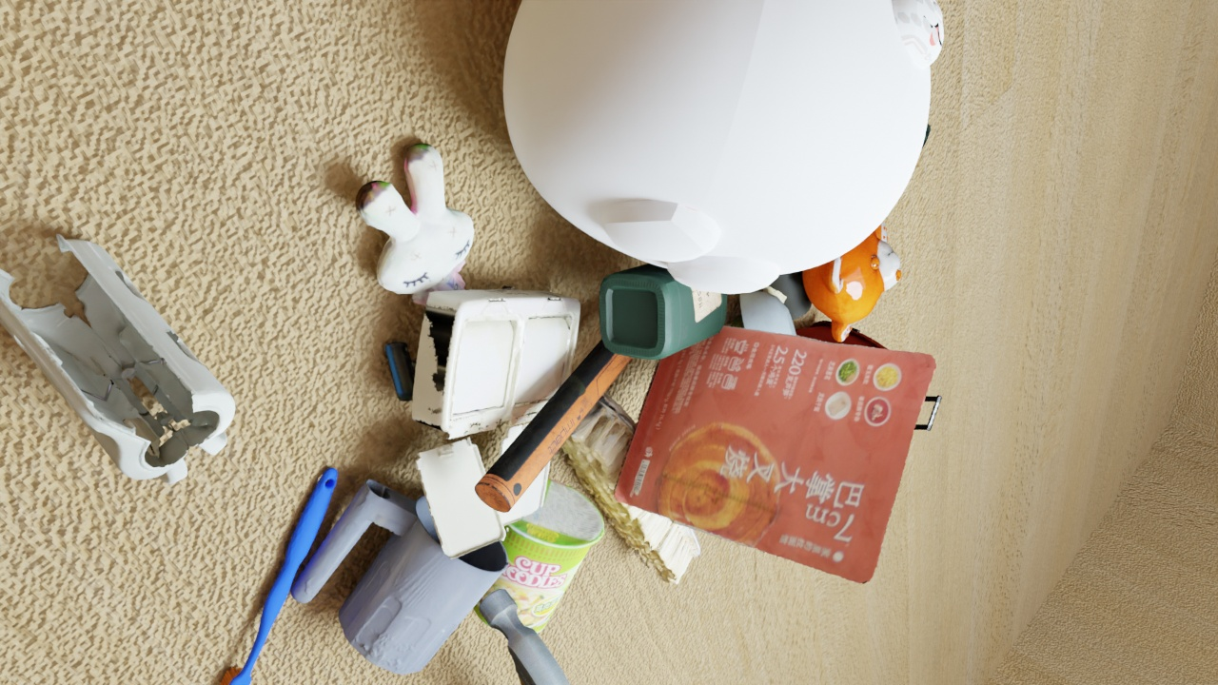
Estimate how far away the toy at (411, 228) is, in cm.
57.7
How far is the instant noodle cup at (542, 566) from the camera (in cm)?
73.7
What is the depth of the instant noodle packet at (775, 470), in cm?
65.2
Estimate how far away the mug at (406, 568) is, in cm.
64.0
